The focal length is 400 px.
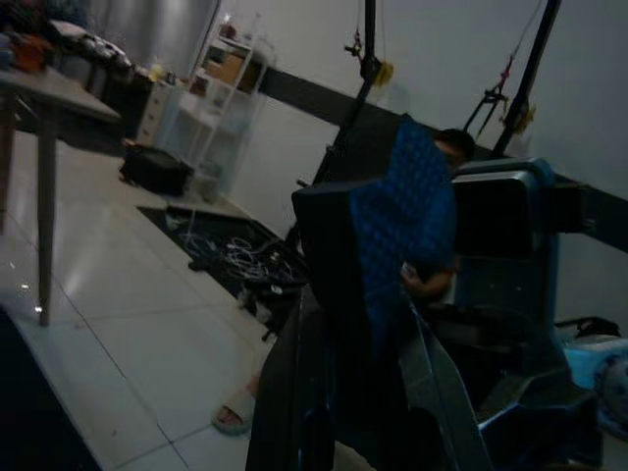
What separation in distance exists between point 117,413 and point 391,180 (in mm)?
1237

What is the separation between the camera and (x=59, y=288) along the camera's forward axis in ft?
4.674

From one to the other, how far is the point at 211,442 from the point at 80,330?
56.8 cm

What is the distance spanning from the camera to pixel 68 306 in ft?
4.459

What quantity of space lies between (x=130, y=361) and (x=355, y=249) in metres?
1.387

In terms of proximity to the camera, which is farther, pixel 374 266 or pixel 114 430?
pixel 114 430

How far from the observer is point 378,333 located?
0.074 metres

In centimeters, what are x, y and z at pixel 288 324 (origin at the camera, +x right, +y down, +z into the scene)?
(-0.6, 1.9, 8.2)

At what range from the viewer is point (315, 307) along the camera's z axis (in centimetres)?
7.9

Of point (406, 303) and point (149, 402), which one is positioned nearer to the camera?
point (406, 303)

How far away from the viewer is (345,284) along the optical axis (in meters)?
0.073

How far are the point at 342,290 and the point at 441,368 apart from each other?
2.1 centimetres

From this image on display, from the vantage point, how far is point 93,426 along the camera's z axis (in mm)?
1002

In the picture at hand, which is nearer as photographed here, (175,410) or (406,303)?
(406,303)

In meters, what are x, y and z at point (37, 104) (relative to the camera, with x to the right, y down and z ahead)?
(-0.708, -0.325, 1.005)

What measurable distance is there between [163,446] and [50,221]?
71.3 centimetres

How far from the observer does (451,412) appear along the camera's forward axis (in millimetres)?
65

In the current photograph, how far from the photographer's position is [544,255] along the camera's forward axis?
0.531 feet

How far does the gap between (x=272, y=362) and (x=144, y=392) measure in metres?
1.276

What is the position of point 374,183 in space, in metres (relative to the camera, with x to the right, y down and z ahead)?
(0.010, -0.009, 0.068)

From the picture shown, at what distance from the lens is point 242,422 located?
1175mm
